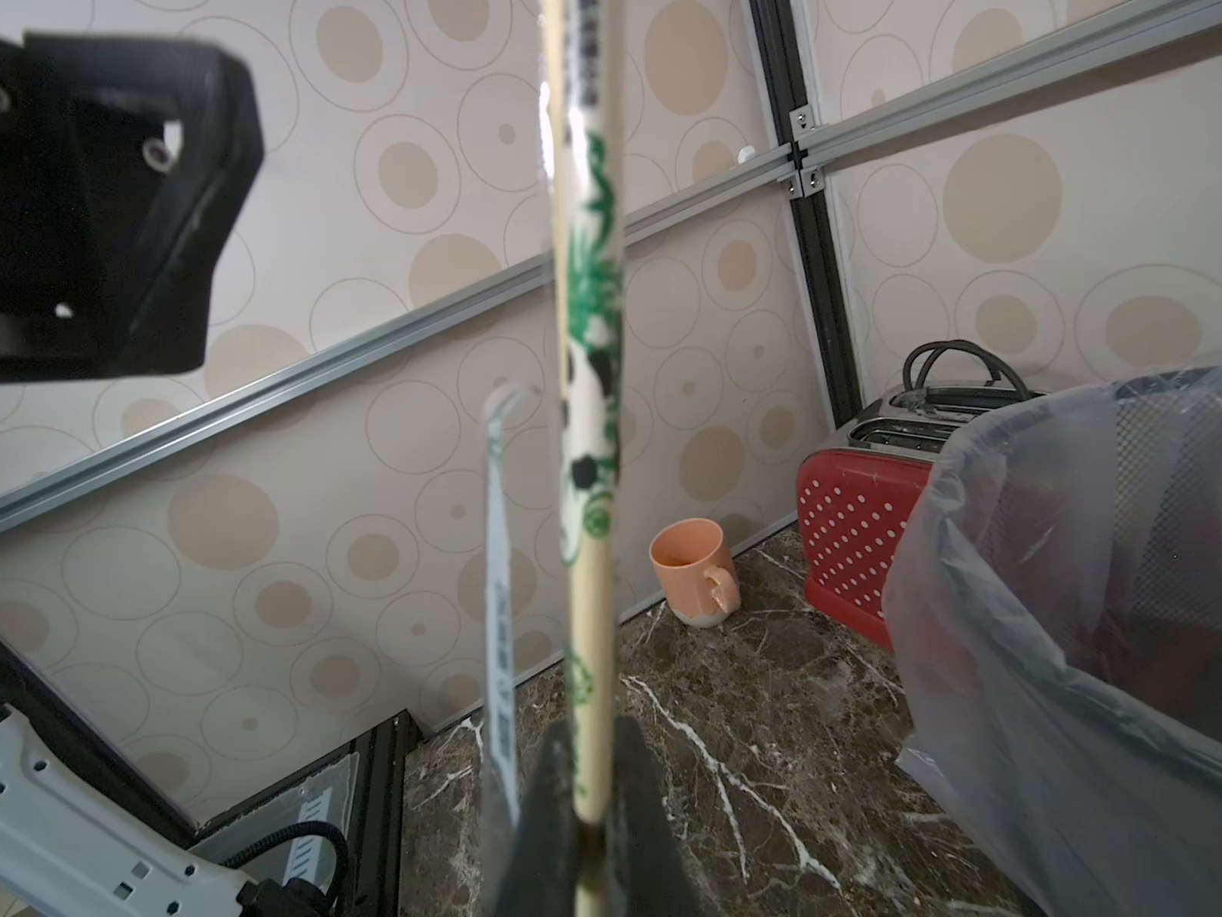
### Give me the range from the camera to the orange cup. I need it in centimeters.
In camera coordinates, the orange cup has a depth of 58.4 cm.

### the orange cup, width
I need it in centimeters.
In reality, the orange cup is 8.1 cm wide.

